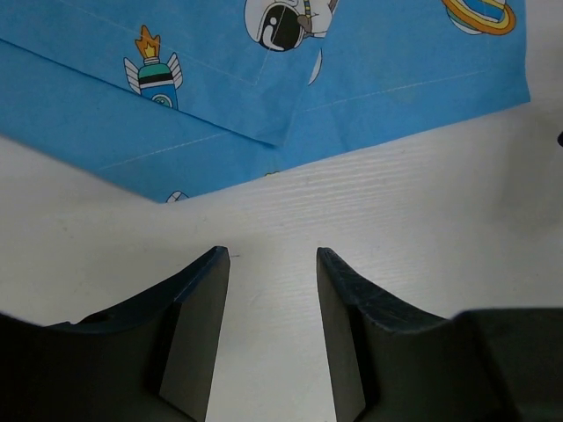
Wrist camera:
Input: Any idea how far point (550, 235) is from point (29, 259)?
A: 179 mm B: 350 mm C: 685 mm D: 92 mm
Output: B
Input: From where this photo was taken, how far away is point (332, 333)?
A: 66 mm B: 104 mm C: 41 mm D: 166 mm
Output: B
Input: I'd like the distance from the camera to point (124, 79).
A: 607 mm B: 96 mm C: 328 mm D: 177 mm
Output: D
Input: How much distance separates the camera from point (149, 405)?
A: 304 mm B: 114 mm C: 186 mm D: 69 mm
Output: D
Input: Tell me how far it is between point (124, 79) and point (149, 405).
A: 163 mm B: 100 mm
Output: A
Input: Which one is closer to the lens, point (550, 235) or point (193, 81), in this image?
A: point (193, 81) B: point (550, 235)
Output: A
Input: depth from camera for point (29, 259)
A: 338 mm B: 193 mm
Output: B
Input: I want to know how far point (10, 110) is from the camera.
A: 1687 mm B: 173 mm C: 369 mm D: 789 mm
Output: B
